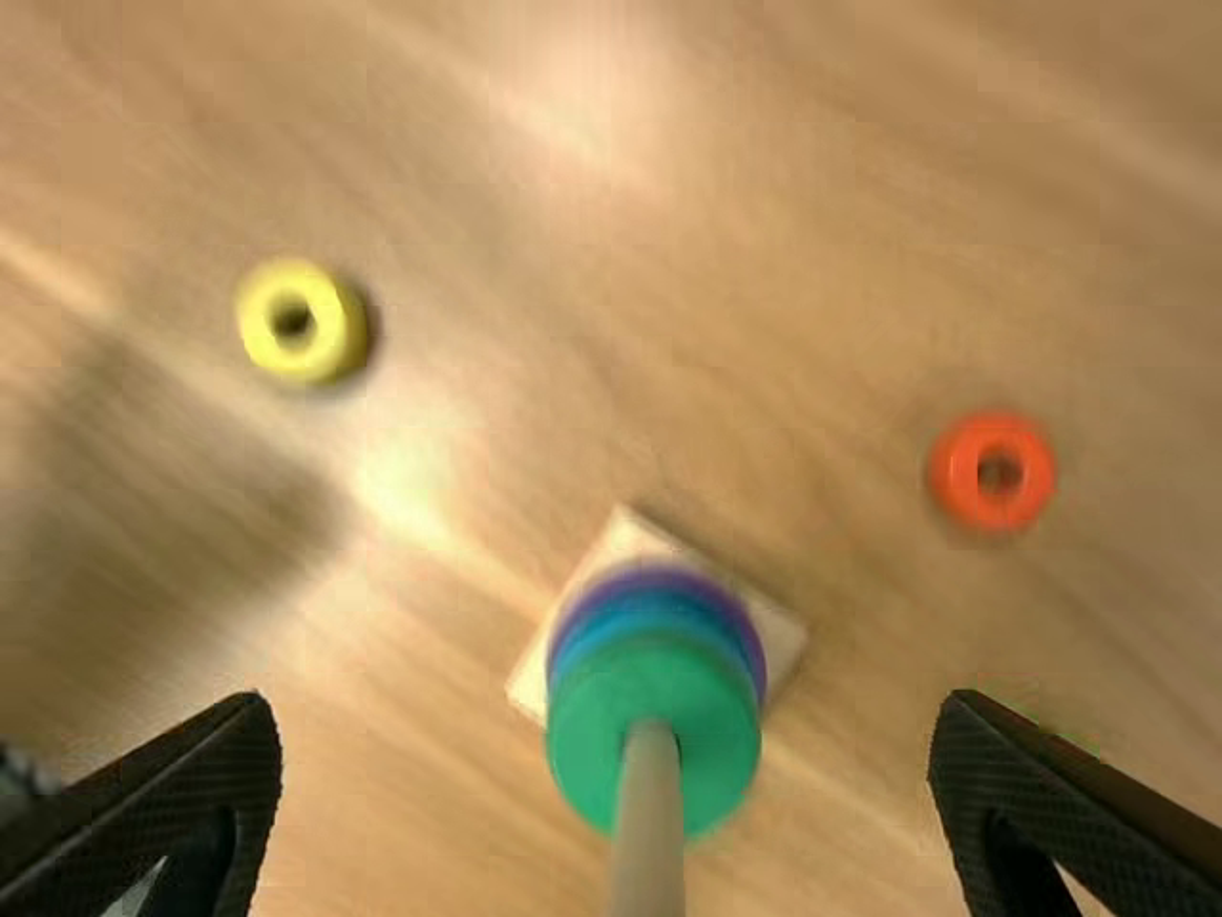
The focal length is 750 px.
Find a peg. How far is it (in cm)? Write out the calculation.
Location: (650, 820)
Edges: (619, 818), (682, 818)
Apparent size = 682 - 619 = 63 px
Real size: about 1.3 cm
Depth = focal length * real size / apparent size = 750 * 1.3 / 63 = 15.5 cm
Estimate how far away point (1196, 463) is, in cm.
28.0
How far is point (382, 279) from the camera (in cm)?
30.1
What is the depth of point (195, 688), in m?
0.307
